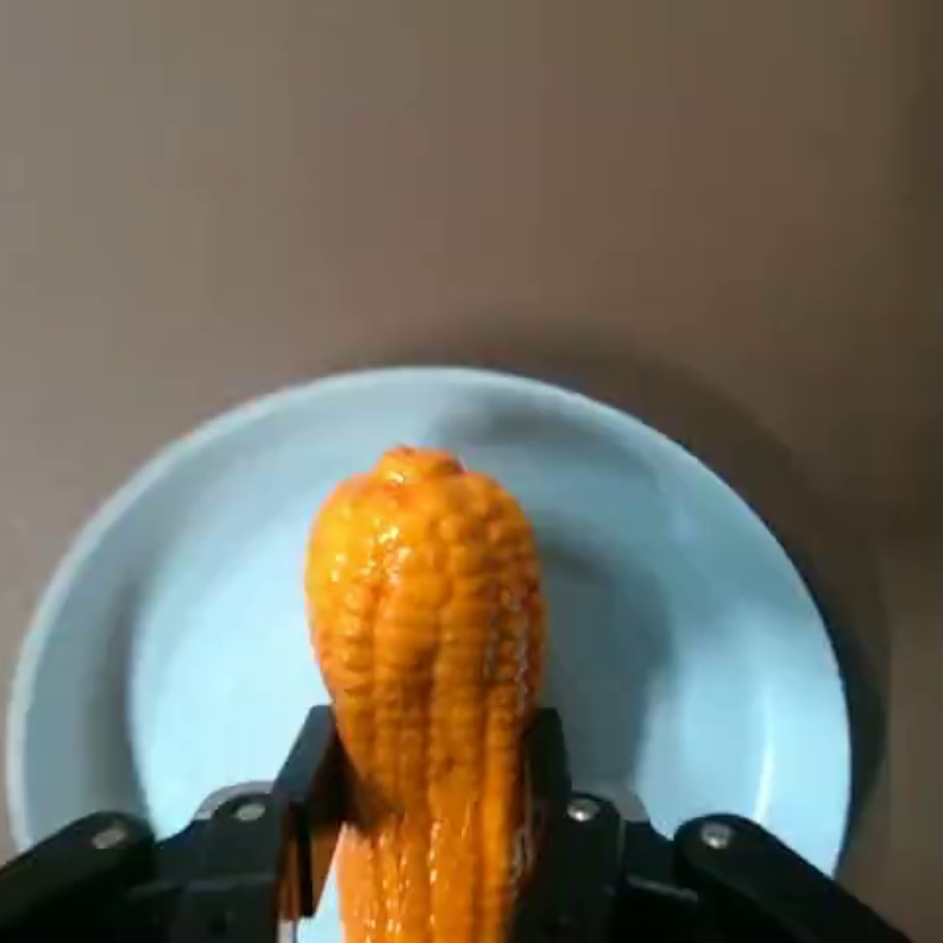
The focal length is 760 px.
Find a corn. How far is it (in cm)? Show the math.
Position in the image: (423, 564)
Edge pixels: (331, 695), (537, 695)
Apparent size = 537 - 331 = 206 px
Real size ≈ 3.5 cm
Distance from the camera = focal length × real size / apparent size = 760 × 3.5 / 206 = 12.9 cm
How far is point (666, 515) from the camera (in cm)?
17.2
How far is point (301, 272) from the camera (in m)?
0.17
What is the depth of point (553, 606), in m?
0.18
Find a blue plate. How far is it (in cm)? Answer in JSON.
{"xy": [169, 678], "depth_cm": 18.4}
